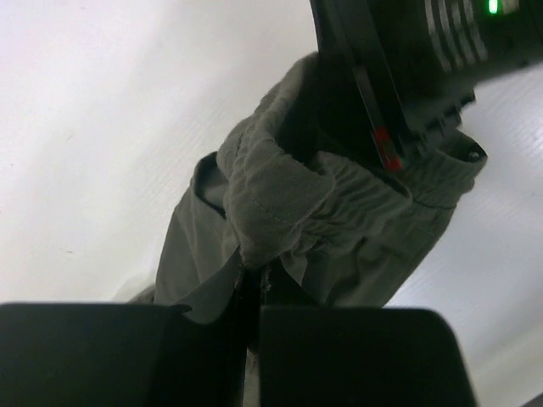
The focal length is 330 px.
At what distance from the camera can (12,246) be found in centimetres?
36.6

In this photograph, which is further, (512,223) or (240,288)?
(512,223)

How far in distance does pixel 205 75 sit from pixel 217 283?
0.808 feet

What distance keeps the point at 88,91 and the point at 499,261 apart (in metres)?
0.401

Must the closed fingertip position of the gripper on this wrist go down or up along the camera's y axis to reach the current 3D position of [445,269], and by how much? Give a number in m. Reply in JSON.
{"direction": "down", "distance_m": 0.038}

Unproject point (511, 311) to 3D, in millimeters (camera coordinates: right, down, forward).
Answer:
(208, 91, 286)

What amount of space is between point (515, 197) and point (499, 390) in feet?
0.586

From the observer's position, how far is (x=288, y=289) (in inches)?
3.52

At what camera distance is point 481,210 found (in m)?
0.275

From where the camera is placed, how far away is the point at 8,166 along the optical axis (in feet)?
1.138

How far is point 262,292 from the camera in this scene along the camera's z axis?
87 millimetres

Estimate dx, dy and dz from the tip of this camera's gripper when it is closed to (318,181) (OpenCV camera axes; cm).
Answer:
(2.3, -2.5, -3.1)

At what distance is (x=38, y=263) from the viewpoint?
1.194 ft

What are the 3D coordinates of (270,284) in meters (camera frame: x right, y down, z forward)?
(0.000, 0.021, 0.092)

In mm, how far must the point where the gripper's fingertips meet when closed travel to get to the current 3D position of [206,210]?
94

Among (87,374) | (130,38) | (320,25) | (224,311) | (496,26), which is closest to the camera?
(87,374)

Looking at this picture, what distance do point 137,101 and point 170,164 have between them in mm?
66

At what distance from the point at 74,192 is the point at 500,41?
0.363 m

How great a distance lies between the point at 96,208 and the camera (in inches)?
13.30

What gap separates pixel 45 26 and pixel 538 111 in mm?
433

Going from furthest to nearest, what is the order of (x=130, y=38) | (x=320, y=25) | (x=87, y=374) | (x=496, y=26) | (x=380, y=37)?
(x=130, y=38) > (x=320, y=25) > (x=380, y=37) > (x=496, y=26) > (x=87, y=374)

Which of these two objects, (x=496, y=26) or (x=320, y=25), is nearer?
(x=496, y=26)

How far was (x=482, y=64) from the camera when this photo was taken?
0.409 ft

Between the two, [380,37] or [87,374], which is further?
[380,37]

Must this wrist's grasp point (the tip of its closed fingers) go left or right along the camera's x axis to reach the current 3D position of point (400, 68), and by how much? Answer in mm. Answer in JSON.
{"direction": "right", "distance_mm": 59}

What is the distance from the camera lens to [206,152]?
0.307 metres

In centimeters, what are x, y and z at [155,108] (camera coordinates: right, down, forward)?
(-10.7, -9.1, 30.6)
